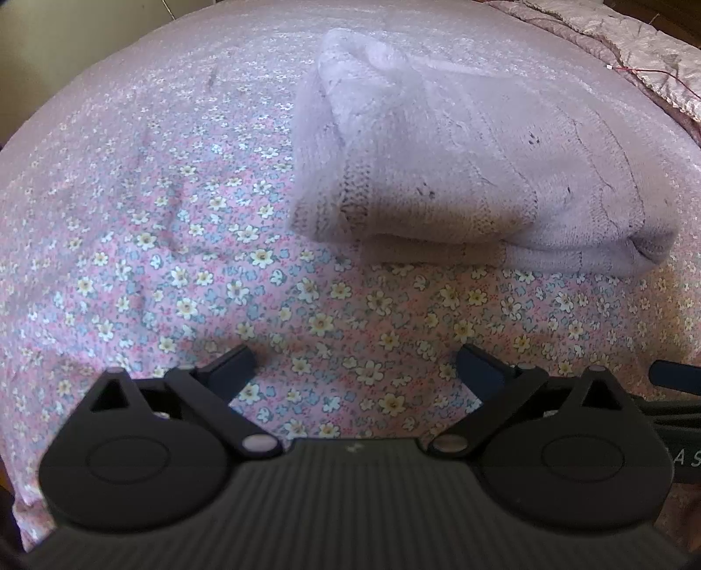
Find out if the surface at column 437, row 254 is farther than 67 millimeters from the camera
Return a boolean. True
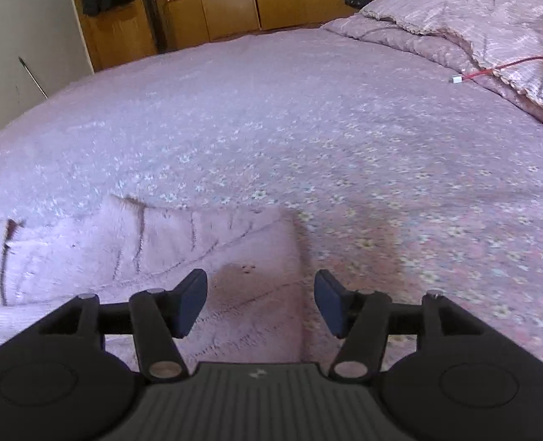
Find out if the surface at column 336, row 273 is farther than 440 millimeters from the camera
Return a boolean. False
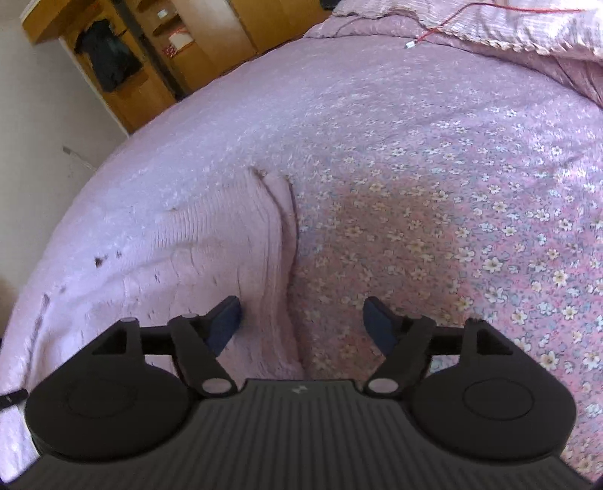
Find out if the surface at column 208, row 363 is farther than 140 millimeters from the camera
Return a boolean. False
